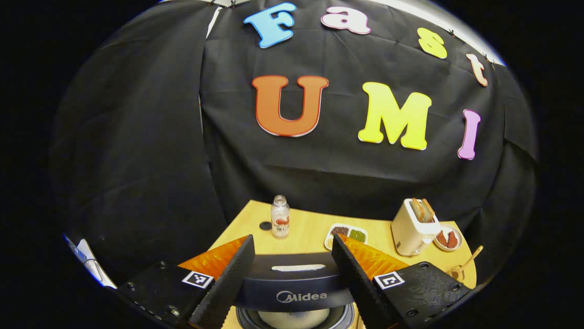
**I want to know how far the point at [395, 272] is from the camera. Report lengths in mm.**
Looks like 61mm.

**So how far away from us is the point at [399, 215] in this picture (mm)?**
I'd say 526mm.

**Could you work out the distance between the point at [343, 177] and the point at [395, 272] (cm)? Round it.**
Best guess: 68cm.

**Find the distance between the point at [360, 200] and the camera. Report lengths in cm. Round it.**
About 74cm from the camera.

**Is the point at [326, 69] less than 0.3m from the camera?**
No.

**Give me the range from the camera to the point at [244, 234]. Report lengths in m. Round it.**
Maybe 0.55m.

